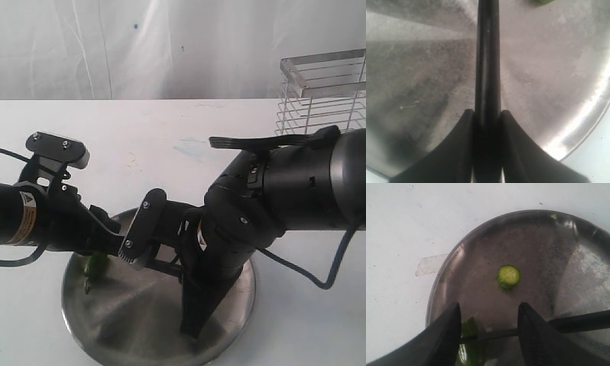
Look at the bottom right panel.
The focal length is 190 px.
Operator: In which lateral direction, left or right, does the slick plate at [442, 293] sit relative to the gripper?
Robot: Left, no doubt.
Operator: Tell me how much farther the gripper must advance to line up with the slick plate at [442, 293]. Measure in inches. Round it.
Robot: About 3 in along the axis.
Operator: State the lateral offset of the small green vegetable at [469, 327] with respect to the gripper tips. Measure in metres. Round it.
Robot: Should be 0.02 m left.
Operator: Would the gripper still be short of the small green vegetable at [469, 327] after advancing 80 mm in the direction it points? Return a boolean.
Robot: False
